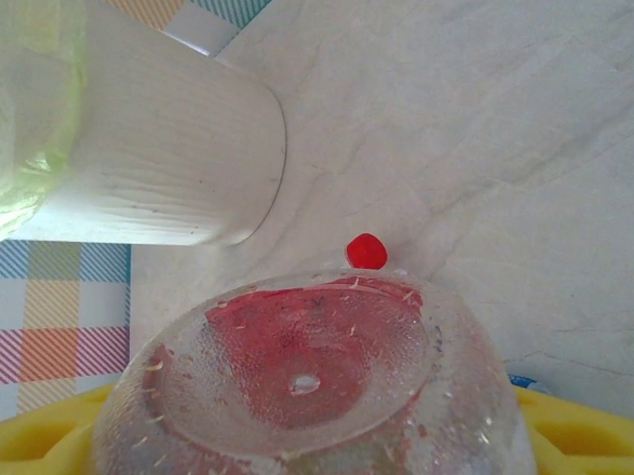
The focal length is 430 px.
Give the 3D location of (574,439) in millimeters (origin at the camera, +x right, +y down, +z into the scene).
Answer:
(40, 31, 66)

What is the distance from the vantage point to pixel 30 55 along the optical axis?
11.38 inches

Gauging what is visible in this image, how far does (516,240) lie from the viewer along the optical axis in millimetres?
298

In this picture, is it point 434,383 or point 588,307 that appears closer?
point 434,383

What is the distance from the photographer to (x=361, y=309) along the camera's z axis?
83 millimetres

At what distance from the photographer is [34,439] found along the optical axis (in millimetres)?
64

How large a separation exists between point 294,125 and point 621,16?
1.012ft

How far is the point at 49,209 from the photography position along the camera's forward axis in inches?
13.44

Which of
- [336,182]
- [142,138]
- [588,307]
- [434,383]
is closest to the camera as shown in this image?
[434,383]

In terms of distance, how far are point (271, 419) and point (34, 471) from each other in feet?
0.109

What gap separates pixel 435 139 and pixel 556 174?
10.0 cm

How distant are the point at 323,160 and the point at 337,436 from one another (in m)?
0.406

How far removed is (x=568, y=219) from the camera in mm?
276

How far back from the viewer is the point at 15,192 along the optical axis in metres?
0.311

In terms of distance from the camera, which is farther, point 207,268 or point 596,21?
point 207,268

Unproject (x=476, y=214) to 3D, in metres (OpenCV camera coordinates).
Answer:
(0.120, -0.017, 0.321)

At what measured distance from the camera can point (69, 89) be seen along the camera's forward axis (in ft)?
1.015

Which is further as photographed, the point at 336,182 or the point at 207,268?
the point at 207,268

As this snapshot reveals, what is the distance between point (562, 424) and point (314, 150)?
16.19 inches

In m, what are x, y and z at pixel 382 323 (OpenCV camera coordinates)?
(0.012, 0.016, 0.079)

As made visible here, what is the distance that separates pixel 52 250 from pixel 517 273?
2.580 feet

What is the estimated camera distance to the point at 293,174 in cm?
48.1

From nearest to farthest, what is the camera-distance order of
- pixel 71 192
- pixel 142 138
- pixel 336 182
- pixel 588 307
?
pixel 588 307, pixel 71 192, pixel 142 138, pixel 336 182
